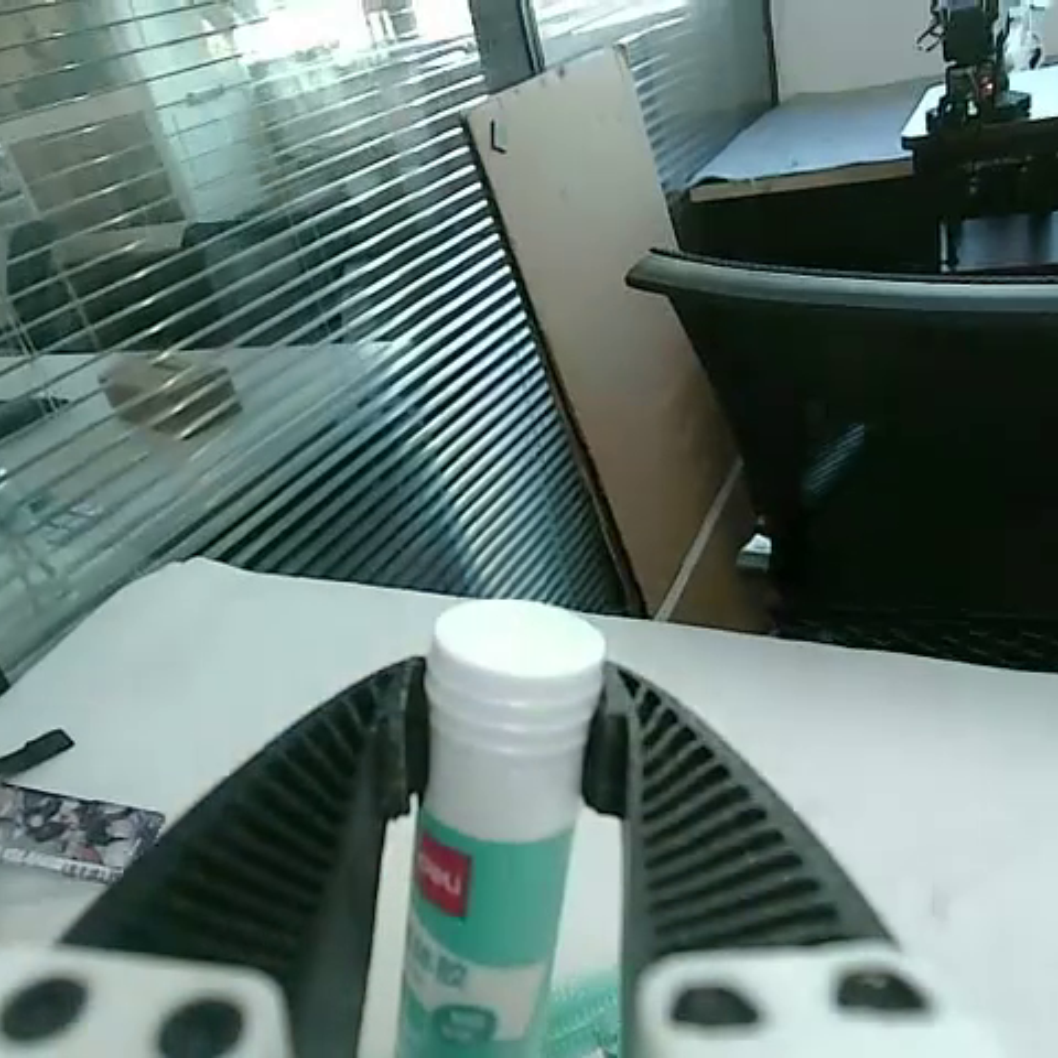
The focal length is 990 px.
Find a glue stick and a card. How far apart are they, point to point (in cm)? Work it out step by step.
Glue stick: at (501, 818), depth ≈ 13.2 cm
Card: at (51, 827), depth ≈ 53.8 cm
Gap in the image plane ≈ 28.3 cm
Depth gap = 53.8 - 13.2 = 40.6 cm
Total distance = sqrt(gap in the image plane^2 + depth gap^2) = sqrt(28.3^2 + 40.6^2) = 49.5 cm
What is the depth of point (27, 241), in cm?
71.1
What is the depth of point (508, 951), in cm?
13.9
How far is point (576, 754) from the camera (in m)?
0.13
